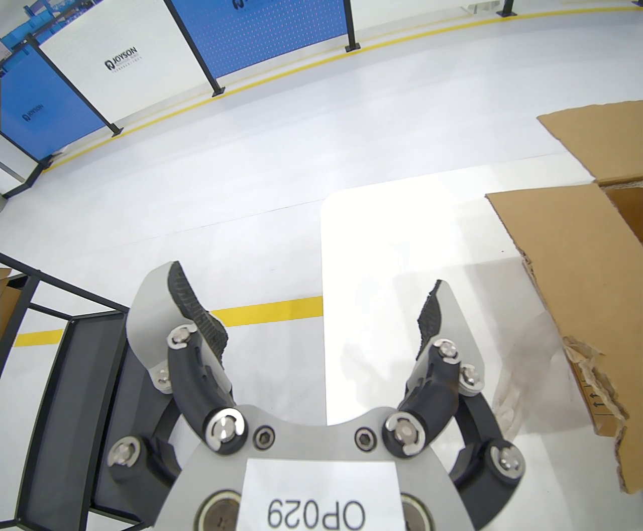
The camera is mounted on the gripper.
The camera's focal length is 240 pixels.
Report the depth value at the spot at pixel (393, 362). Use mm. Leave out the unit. 325
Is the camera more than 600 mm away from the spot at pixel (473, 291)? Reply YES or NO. NO.
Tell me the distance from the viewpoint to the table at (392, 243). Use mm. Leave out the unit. 413
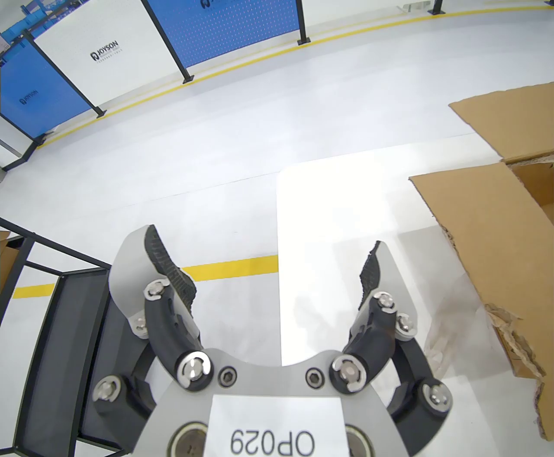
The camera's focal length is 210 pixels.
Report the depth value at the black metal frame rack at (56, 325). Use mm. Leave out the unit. 826
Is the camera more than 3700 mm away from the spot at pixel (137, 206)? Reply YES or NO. NO.
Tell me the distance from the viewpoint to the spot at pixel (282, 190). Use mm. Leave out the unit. 473
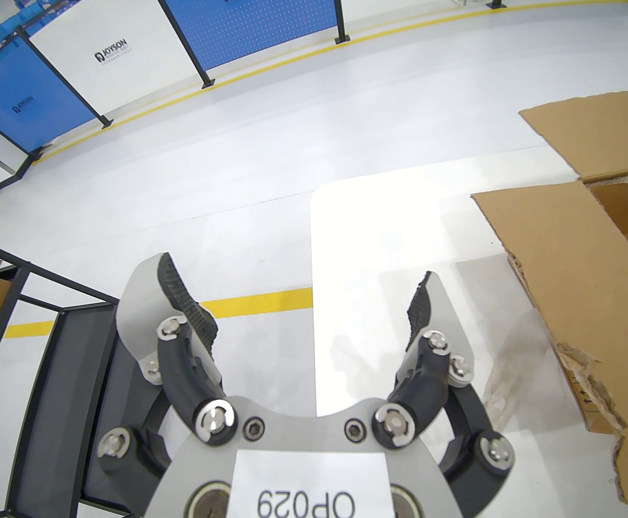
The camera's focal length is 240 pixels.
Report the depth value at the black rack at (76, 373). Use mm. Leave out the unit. 743
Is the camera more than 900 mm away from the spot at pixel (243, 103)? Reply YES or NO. YES.
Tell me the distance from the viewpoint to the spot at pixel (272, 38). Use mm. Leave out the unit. 2153
